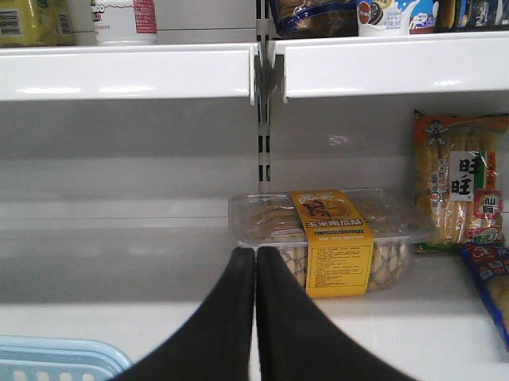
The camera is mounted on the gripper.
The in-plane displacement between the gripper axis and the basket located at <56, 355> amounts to 14 cm to the left and 15 cm down.
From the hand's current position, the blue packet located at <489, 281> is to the right.
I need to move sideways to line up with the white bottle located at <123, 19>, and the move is 10 cm to the left.
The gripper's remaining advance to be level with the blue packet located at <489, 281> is 28 cm.
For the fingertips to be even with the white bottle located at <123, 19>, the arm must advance 24 cm.
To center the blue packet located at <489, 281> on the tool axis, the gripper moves 27 cm to the right and 20 cm down.
